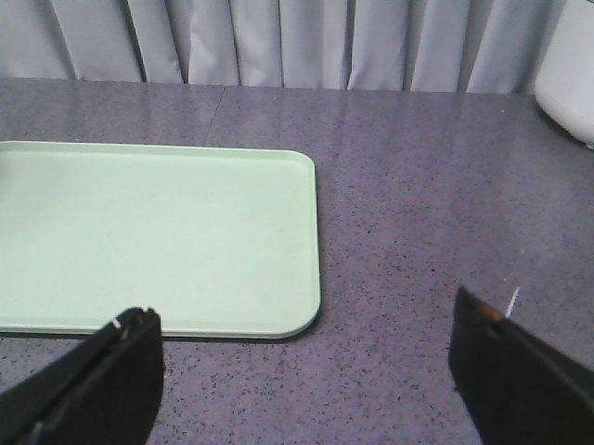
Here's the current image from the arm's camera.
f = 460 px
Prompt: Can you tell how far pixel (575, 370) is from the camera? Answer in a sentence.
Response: The depth of pixel (575, 370) is 7.9 centimeters.

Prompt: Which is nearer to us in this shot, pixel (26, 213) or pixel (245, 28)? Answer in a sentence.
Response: From the camera's viewpoint, the closer of pixel (26, 213) and pixel (245, 28) is pixel (26, 213).

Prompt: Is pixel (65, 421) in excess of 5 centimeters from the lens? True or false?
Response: true

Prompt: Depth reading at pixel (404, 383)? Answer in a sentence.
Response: The picture puts pixel (404, 383) at a depth of 30.5 centimeters.

